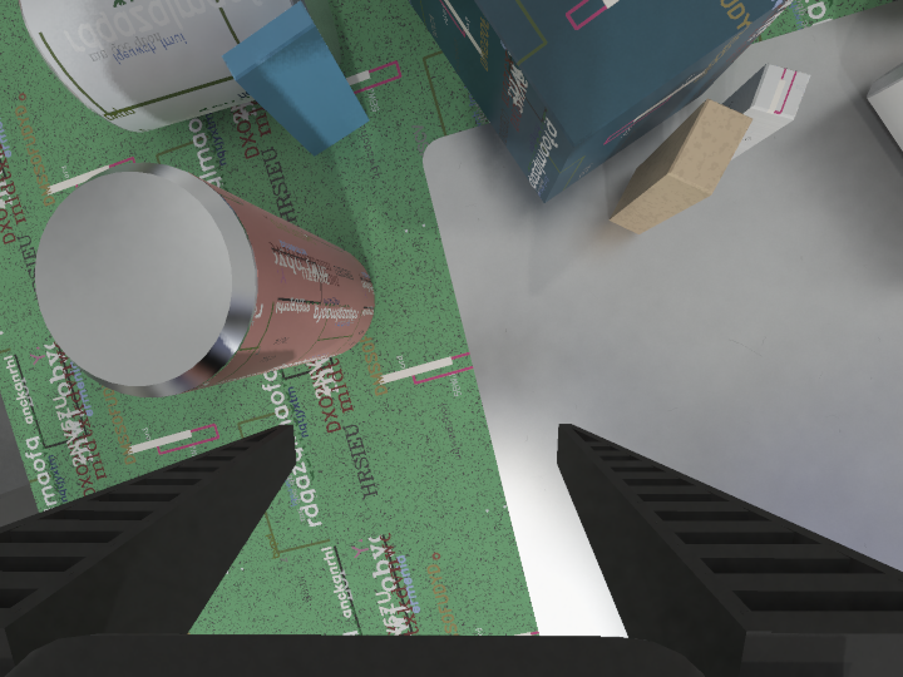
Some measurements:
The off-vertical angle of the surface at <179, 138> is 90 deg.
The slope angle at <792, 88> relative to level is 0 deg.
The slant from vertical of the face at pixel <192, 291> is 90 deg.
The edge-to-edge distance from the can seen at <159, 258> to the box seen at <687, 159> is 0.136 m.
